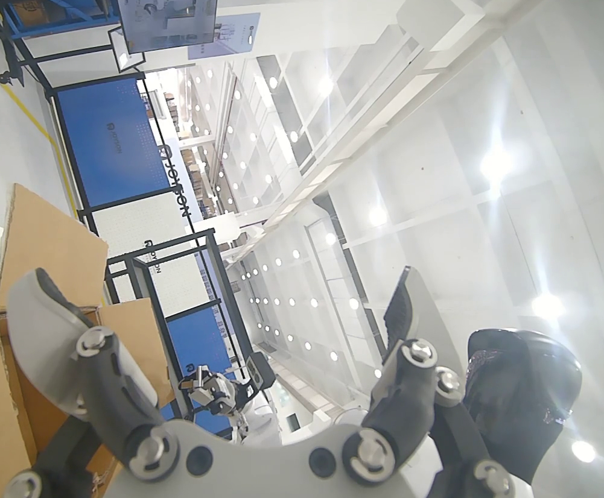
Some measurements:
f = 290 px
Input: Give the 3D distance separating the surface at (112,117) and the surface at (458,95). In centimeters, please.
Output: 511.0 centimeters
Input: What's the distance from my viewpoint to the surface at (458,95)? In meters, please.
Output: 4.920 meters
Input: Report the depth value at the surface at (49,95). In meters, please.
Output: 2.699 meters
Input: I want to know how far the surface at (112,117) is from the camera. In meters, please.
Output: 3.027 meters
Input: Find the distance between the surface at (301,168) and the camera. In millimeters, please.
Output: 6274 millimeters
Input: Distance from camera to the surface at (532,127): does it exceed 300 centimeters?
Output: Yes
